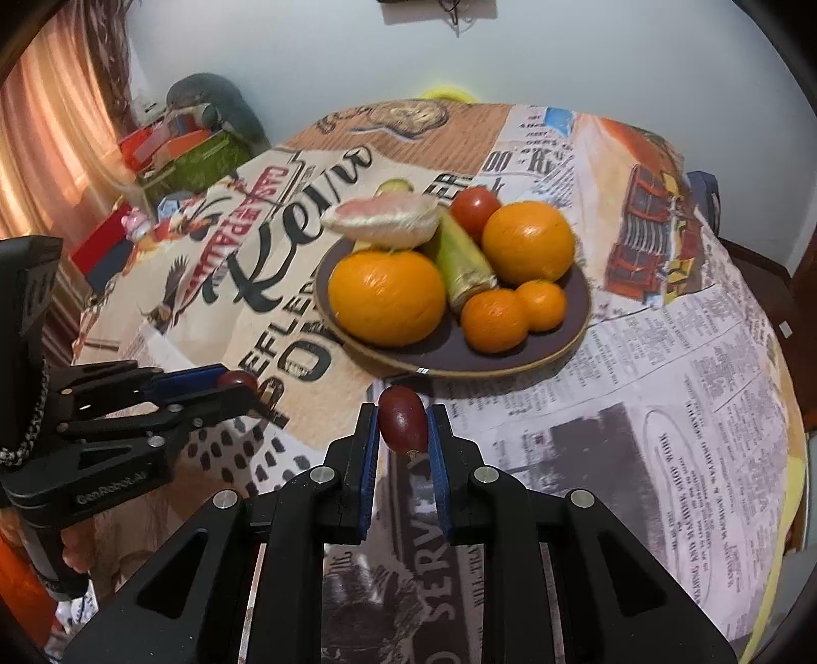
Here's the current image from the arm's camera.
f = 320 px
gripper aperture needed for the orange located at (x=387, y=298)? Reply in plain English. -> The physical width of the orange located at (x=387, y=298) comes out to 0.062m.
Please estimate how far the tomato located at (x=475, y=204) lies from the orange located at (x=387, y=298). Reply in plain English. -> A straight line from the tomato located at (x=475, y=204) to the orange located at (x=387, y=298) would be 0.131m long.
What distance separates the newspaper-print cloth located at (x=633, y=436) from the dark round plate located at (x=443, y=353)? Reply in plain English. -> In the real scene, the newspaper-print cloth located at (x=633, y=436) and the dark round plate located at (x=443, y=353) are separated by 0.122m, point to point.
